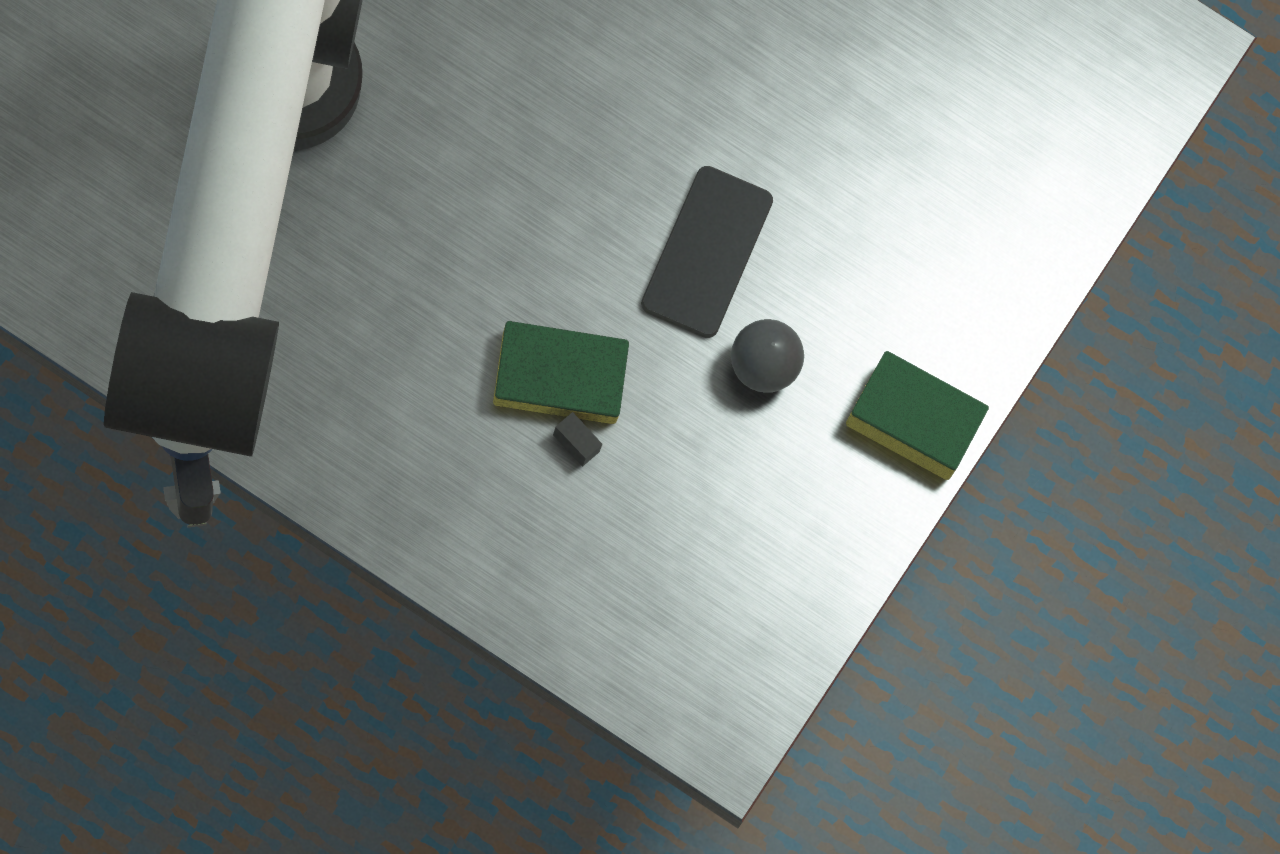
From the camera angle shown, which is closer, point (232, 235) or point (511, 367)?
point (232, 235)

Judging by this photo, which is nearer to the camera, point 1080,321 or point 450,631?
point 450,631

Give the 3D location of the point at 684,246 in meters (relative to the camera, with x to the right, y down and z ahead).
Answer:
(0.041, -0.166, 3.759)

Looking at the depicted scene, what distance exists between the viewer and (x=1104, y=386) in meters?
4.666

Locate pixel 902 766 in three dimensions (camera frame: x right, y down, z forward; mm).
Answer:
(289, 374, 4500)

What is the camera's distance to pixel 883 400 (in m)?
3.706

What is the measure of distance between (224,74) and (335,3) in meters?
0.493

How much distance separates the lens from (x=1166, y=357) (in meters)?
4.686

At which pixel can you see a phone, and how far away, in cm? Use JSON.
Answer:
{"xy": [707, 252], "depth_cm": 376.0}

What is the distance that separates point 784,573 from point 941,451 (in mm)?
180

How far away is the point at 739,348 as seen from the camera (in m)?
3.690

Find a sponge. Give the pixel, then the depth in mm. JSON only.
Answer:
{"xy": [917, 415], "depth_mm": 3706}

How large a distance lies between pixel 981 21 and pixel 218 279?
1.113 meters

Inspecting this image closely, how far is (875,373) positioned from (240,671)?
1.024 meters

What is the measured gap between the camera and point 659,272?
3748mm

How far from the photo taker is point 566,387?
3.684 m

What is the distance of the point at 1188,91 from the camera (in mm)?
3878

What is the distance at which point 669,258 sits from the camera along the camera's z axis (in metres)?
3.754

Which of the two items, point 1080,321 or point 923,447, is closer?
point 923,447
